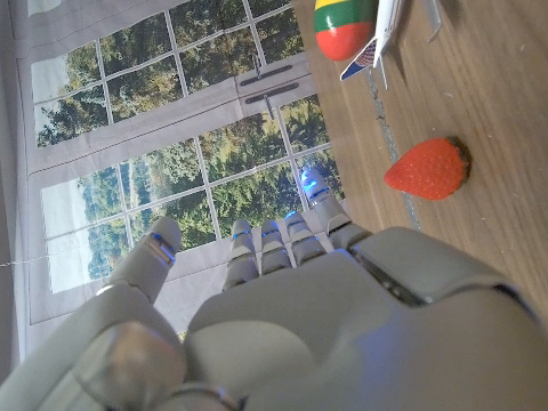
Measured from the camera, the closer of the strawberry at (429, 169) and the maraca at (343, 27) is the strawberry.
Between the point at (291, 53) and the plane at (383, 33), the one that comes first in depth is the plane at (383, 33).
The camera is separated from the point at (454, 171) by 17.4 centimetres.
